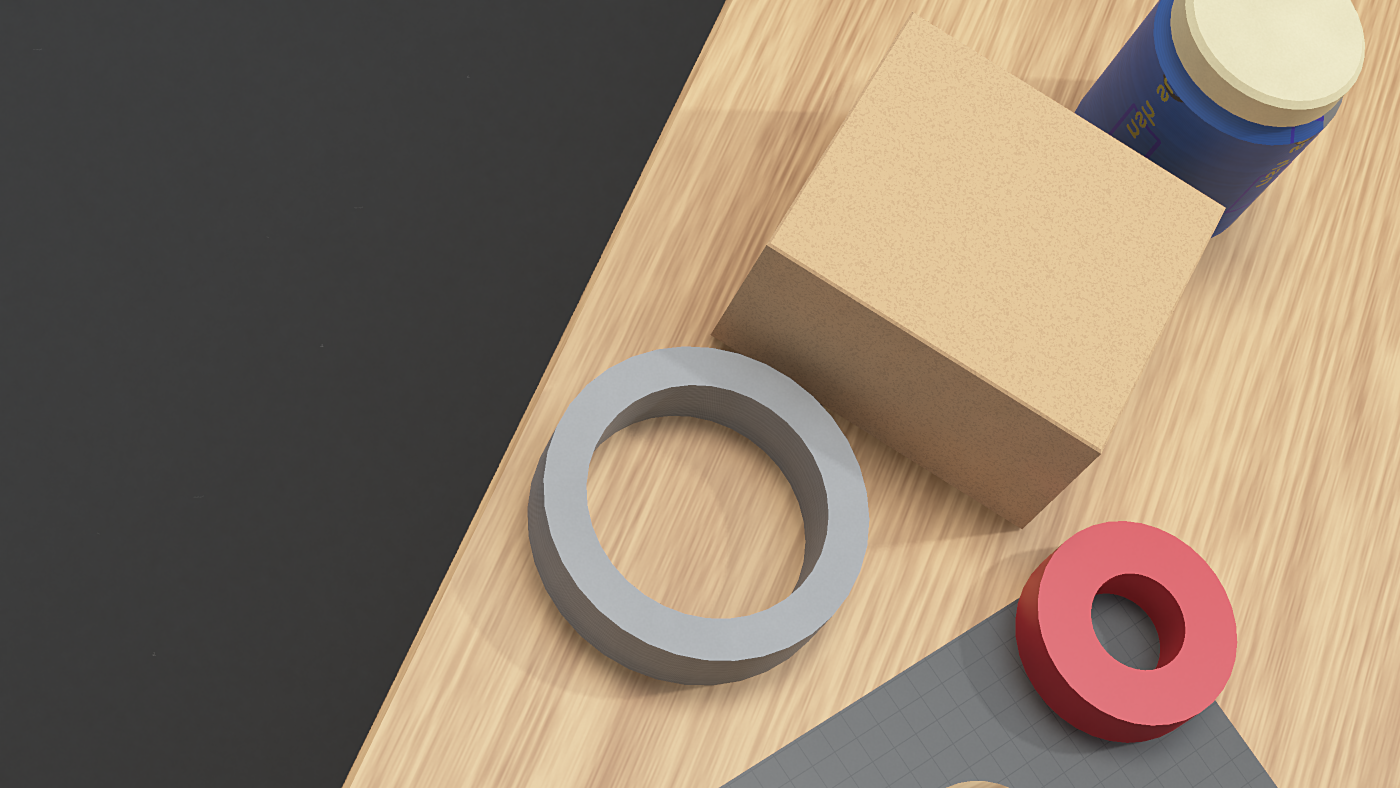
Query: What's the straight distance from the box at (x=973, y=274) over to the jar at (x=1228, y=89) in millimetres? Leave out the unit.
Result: 104
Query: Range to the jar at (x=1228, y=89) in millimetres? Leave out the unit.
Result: 794
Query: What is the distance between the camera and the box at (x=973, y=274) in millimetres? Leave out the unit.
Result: 772
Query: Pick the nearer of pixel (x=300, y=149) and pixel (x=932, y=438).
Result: pixel (x=932, y=438)
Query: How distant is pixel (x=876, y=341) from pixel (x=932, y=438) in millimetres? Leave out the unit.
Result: 46
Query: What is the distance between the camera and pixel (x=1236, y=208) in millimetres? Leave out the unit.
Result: 854
